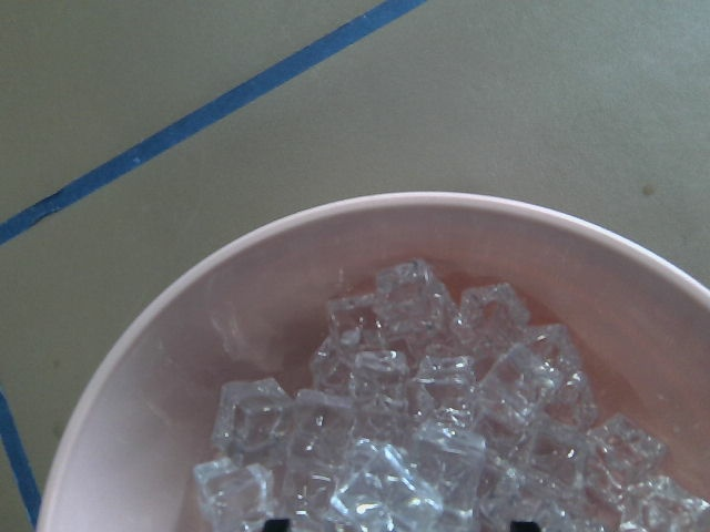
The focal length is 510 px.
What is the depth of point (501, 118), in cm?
22.4
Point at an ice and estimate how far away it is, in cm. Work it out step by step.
Pixel: (235, 493)
Endpoints: (199, 494), (272, 494)
Size in pixels = 272 − 199 = 73 px
Physical size ≈ 2.7 cm
Depth = focal length × physical size ÷ size in pixels = 510 × 2.7 ÷ 73 = 18.9 cm
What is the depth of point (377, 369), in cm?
18.2
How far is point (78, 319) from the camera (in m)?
0.248
